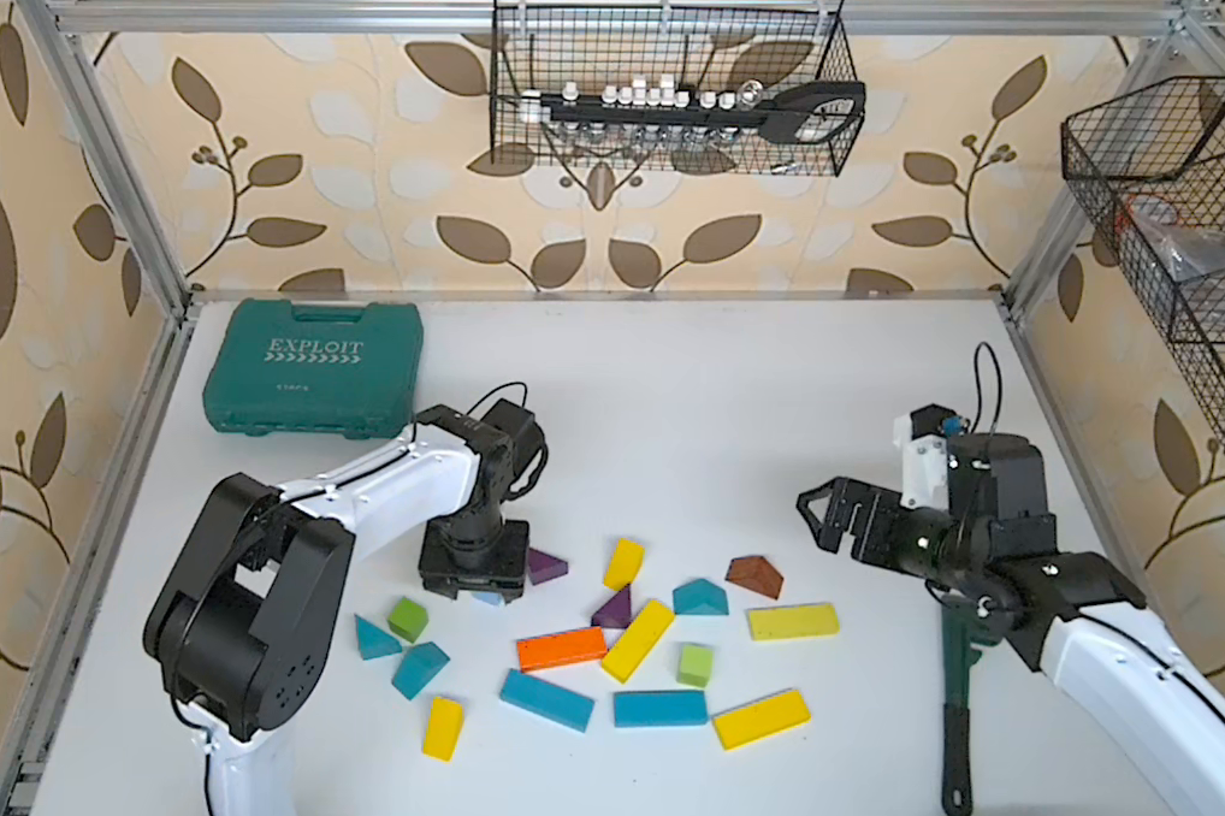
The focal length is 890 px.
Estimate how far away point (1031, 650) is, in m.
0.58
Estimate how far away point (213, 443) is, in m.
1.08
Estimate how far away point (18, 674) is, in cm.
93.3
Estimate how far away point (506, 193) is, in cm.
113.9
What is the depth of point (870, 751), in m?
0.84
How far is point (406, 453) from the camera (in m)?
0.65
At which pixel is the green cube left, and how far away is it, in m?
(408, 620), 0.925 m
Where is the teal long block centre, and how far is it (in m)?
(652, 705), 0.874 m
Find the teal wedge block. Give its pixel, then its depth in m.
(420, 667), 0.879 m
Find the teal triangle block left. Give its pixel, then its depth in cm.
(373, 644), 89.6 cm
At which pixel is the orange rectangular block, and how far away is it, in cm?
(555, 648), 90.8 cm
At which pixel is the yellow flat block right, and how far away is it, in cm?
(797, 622), 92.8 cm
